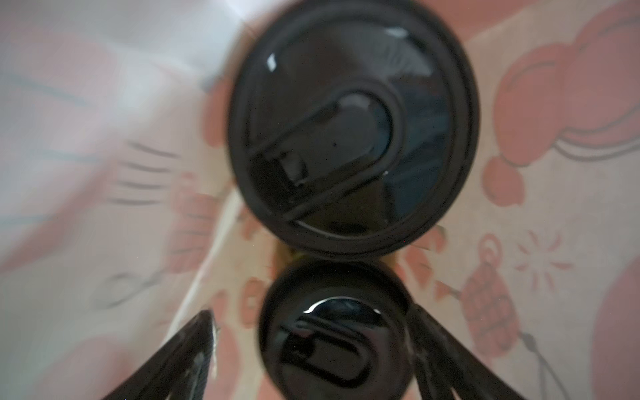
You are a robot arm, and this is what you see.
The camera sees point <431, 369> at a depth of 8 centimetres.
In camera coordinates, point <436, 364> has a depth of 8 centimetres.
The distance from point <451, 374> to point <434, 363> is 1 centimetre.
